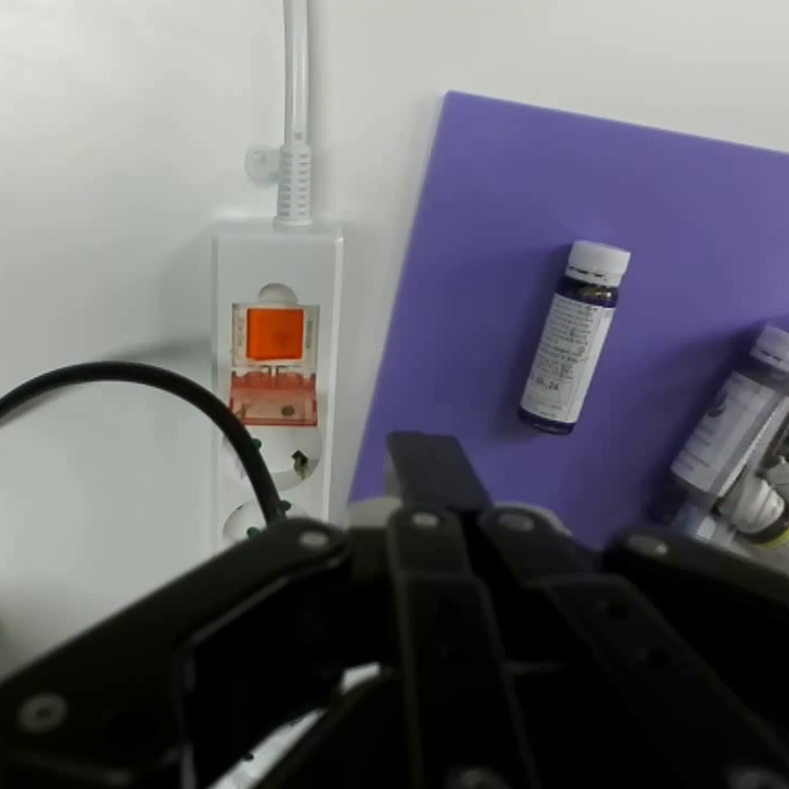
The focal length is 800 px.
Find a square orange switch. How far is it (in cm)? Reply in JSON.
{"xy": [274, 324], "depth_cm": 30.6}
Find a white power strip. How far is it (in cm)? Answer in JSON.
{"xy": [264, 255], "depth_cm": 29.6}
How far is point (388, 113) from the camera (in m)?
0.313
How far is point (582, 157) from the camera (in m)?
0.319
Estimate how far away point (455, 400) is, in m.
0.357
